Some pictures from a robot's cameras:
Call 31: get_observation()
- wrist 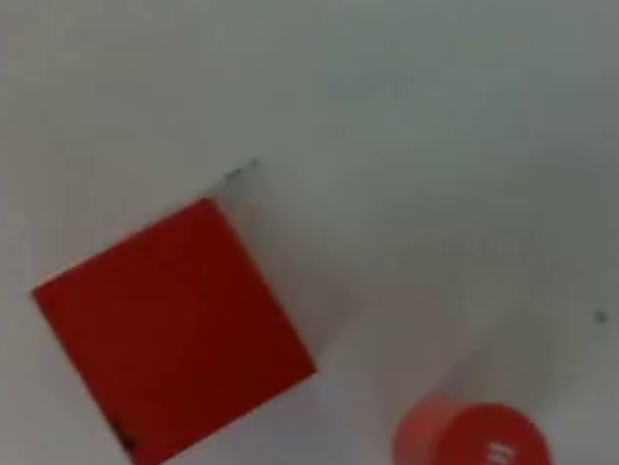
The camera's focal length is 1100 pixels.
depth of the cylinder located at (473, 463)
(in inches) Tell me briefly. Estimated at 9.9 inches.
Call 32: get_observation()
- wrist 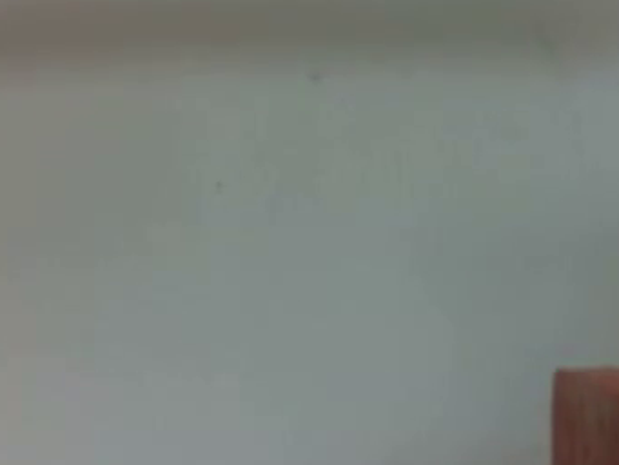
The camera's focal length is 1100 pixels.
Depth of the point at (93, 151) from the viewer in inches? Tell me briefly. Somewhere near 13.5 inches.
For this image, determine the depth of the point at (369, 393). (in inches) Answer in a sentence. The point at (369, 393) sits about 13.1 inches away.
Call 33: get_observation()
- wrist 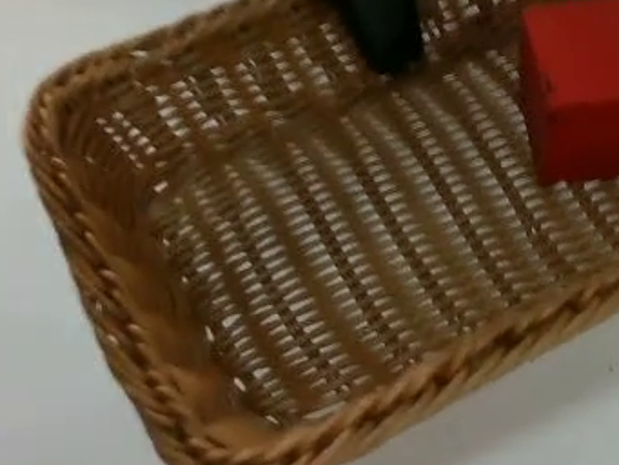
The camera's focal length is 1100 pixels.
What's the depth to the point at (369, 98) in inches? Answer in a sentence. The depth is 22.7 inches.
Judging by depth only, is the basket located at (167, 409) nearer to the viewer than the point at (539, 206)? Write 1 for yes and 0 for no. 1
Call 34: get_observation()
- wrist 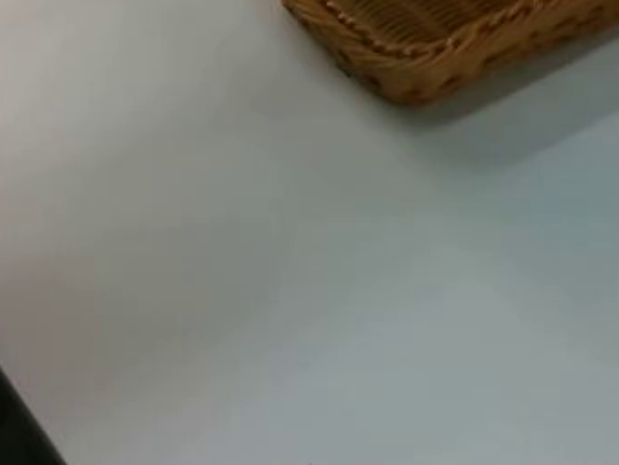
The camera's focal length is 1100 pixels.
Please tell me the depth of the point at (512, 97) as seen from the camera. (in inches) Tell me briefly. Maybe 23.4 inches.
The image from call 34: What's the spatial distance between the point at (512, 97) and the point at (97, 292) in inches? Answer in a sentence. They're about 9.6 inches apart.
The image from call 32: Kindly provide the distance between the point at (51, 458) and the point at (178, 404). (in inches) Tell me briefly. Roughly 1.5 inches.
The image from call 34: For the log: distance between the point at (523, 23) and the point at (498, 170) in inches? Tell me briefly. Somewhere around 2.9 inches.
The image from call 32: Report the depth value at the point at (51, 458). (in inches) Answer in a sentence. It's about 12.7 inches away.
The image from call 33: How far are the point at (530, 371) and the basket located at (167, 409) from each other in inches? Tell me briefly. Close to 9.0 inches.
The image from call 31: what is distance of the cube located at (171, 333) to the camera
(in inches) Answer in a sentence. It's roughly 10.2 inches from the lens.
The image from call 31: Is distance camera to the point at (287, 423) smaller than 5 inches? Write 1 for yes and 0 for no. 0
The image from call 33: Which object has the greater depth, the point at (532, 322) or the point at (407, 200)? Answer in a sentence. The point at (407, 200) is deeper.
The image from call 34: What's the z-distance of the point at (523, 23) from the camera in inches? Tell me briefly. About 21.6 inches from the camera.
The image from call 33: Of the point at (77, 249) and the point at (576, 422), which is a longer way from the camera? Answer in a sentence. The point at (576, 422) is deeper.
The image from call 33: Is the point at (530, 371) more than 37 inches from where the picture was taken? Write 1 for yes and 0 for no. 0
